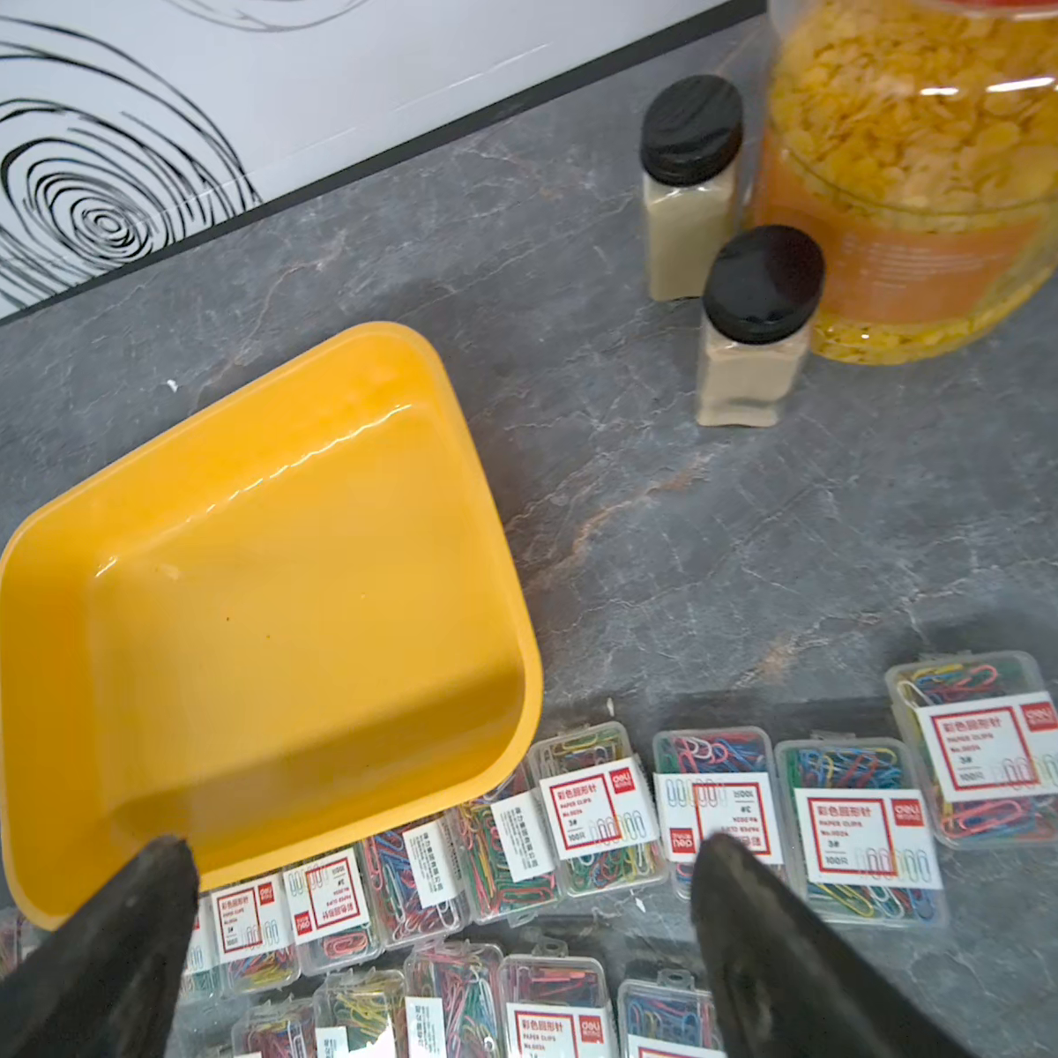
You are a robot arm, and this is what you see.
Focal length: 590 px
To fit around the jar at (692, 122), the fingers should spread 0.04 m.
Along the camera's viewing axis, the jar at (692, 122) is 0.26 m out.
